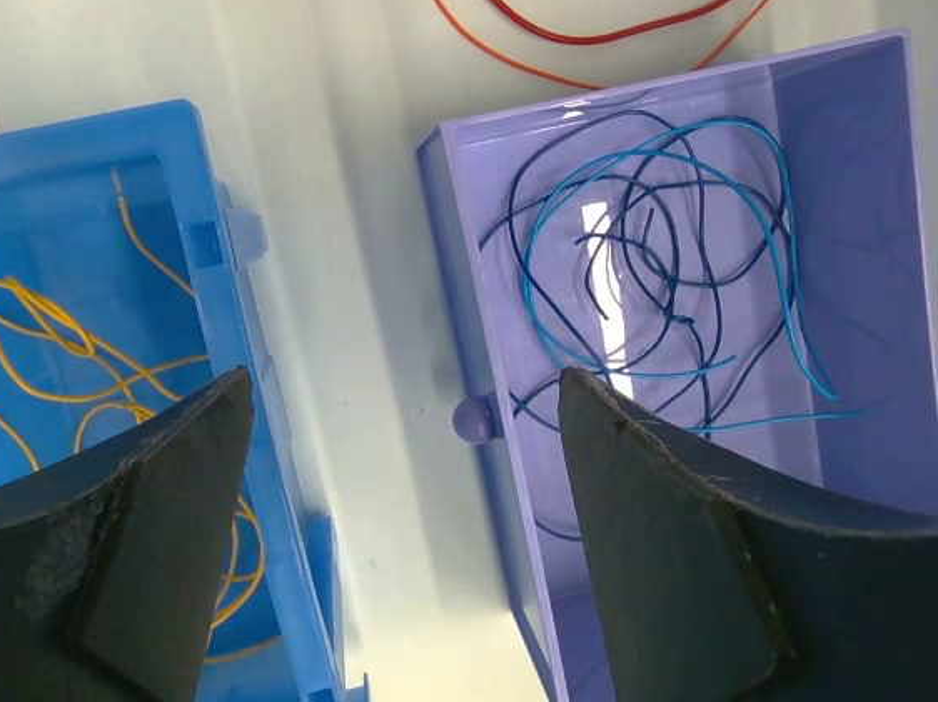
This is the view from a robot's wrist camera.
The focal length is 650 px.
How far to the side of the end effector does the purple plastic bin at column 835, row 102 lie?
The horizontal offset in the image from the tool tip to the purple plastic bin is 0.172 metres right.

Along the approach direction, how far is the purple plastic bin past the fingertips?
Ignoring sideways offset, the purple plastic bin is ahead of the fingertips along the approach axis by 0.144 metres.

